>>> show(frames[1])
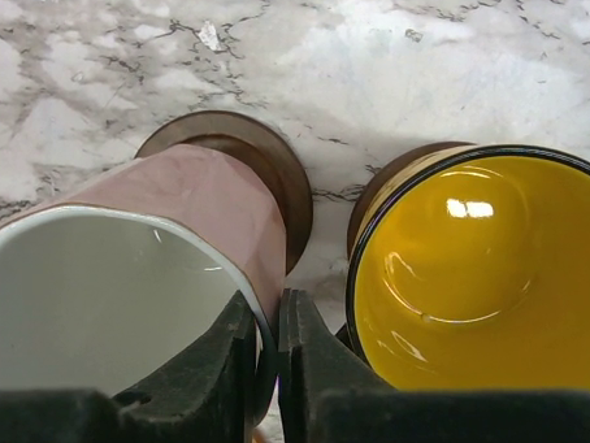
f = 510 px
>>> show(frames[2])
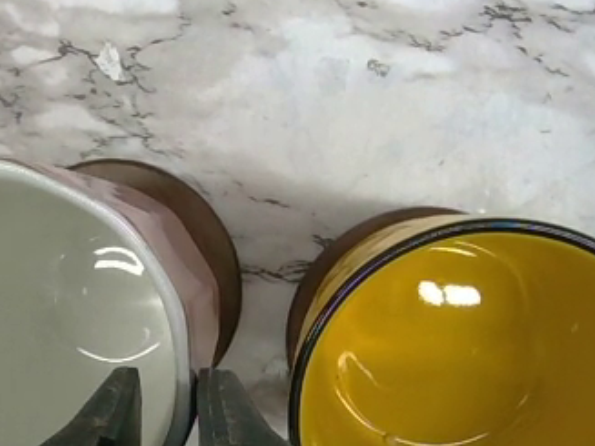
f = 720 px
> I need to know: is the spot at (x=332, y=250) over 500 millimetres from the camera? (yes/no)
No.
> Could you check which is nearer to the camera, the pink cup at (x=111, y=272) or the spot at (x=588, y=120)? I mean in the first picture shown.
The pink cup at (x=111, y=272).
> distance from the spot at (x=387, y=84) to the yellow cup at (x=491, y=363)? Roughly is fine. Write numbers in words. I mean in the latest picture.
Ninety-eight millimetres.
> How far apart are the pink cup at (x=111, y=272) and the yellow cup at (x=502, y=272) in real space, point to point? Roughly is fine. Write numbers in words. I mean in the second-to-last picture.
One hundred sixty millimetres.
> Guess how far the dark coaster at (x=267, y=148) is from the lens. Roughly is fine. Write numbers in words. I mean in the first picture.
Two hundred thirty-one millimetres.
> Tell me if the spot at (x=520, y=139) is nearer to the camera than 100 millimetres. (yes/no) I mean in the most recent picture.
No.
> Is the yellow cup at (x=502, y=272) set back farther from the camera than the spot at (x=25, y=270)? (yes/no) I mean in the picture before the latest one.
Yes.
